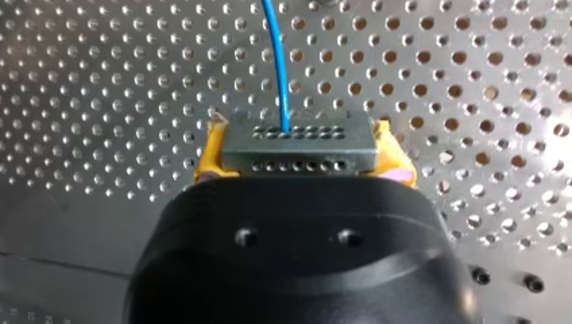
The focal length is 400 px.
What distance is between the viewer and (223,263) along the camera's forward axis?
2.78 inches

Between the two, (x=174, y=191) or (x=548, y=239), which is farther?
(x=174, y=191)

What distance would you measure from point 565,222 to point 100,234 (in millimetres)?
334

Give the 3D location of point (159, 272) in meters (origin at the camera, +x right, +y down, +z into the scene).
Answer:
(-0.023, 0.019, 0.074)

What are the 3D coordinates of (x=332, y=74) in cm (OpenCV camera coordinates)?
(3.1, -6.0, 26.4)

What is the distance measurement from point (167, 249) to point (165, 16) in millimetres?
255

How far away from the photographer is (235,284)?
0.068 m

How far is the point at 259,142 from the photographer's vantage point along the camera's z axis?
0.117 metres

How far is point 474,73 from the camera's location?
0.244 metres

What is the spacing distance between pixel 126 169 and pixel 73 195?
57 mm

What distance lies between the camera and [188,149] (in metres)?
0.301

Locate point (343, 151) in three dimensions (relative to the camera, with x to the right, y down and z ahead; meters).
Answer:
(0.016, -0.004, 0.112)

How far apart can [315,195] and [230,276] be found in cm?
2.6

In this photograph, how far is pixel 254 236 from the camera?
0.077 metres

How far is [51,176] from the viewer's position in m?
0.339

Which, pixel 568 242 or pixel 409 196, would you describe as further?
pixel 568 242

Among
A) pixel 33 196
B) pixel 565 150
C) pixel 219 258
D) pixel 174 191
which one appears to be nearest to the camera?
pixel 219 258

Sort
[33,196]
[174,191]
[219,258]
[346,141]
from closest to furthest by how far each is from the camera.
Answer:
[219,258] < [346,141] < [174,191] < [33,196]

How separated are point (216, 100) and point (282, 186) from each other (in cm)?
21.2

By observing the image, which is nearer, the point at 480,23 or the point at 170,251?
the point at 170,251

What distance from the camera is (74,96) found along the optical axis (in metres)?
0.321

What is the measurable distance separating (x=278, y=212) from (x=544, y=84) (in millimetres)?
221

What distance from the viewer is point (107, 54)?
1.007 ft
